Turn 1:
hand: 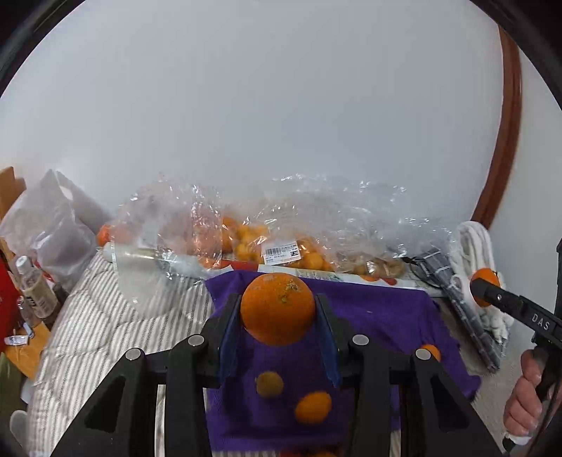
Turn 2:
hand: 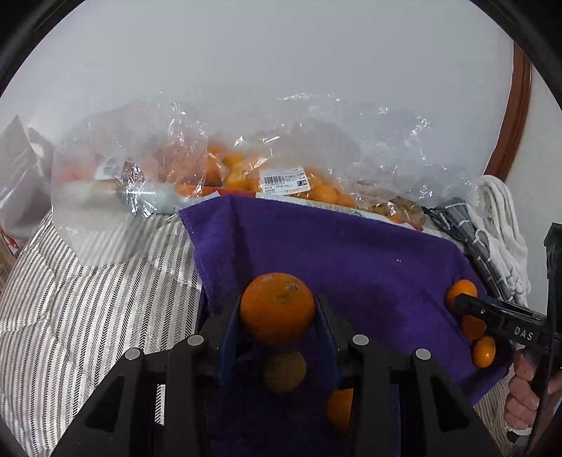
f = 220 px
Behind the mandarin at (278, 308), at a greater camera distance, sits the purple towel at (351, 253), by 11.5 centimeters.
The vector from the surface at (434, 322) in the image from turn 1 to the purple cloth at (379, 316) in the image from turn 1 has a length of 10.3 centimeters.
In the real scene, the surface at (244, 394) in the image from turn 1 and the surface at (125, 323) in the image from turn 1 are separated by 16.4 centimeters, point to point.
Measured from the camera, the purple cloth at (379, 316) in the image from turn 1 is 29.1 centimeters away.
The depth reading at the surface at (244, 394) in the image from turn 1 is 17.2 centimeters.
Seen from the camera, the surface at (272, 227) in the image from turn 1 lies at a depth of 34.5 centimeters.
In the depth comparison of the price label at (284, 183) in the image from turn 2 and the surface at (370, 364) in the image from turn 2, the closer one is the surface at (370, 364) in the image from turn 2.
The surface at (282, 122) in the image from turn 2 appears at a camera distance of 25.6 centimeters.
